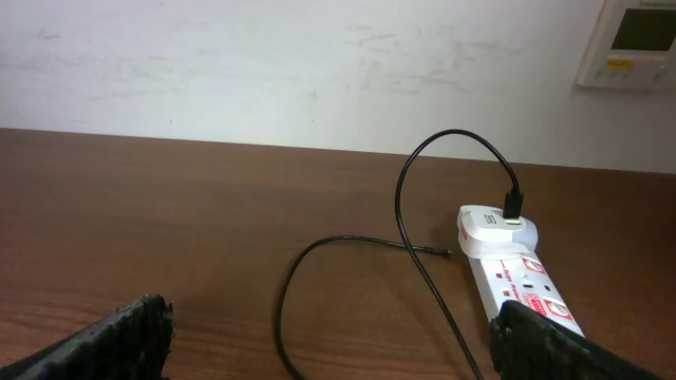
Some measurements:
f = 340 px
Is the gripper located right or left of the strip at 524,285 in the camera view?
Left.
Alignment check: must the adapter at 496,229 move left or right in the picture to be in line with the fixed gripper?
Left.
